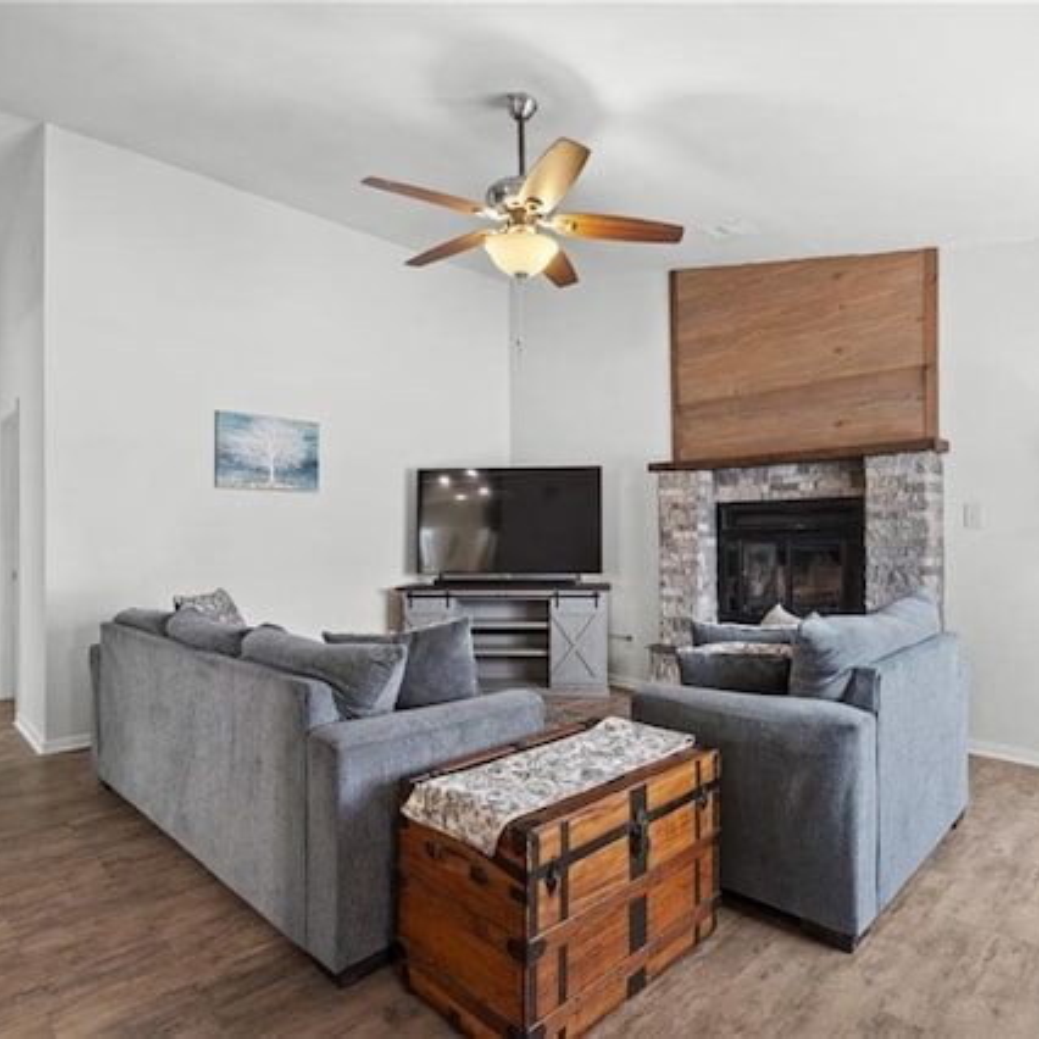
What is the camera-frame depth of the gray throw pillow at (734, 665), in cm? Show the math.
Edges: (677, 665), (789, 670)
True span across the line of sight ≈ 37.3 cm
Span in pixels = √((789 - 677)² + (670 - 665)²) = 112 px
Focal length ≈ 730 px
Distance from the camera = focal length · true span / span in pixels = 730 · 37.3 / 112 = 243.1 cm
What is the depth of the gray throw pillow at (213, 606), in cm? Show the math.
Edges: (172, 599), (244, 617)
True span across the line of sight ≈ 36.6 cm
Span in pixels = √((244 - 172)² + (617 - 599)²) = 74 px
Distance from the camera = focal length · true span / span in pixels = 730 · 36.6 / 74 = 361.1 cm
